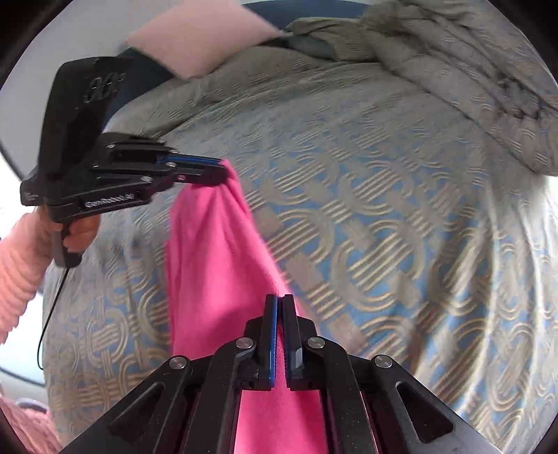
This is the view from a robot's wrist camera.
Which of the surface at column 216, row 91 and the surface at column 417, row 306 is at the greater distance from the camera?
It's the surface at column 216, row 91.
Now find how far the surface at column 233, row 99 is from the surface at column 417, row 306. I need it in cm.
My estimate is 46.0 cm.
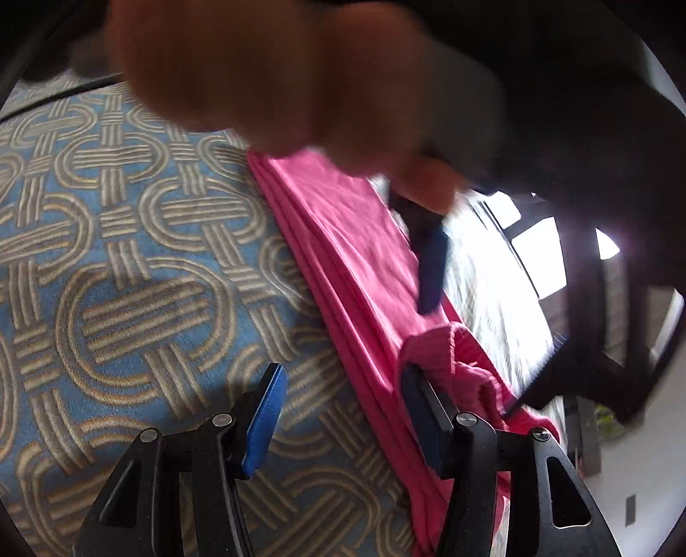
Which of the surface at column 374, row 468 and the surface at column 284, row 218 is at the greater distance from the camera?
It's the surface at column 284, row 218.
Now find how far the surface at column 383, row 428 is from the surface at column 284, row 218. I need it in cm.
My estimate is 14.9 cm.
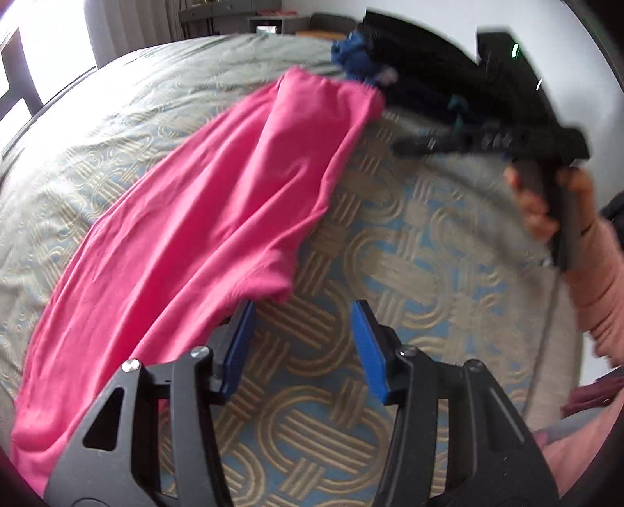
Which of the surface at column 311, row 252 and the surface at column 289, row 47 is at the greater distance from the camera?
It's the surface at column 289, row 47.
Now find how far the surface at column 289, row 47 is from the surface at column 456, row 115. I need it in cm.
My estimate is 43.9 cm.
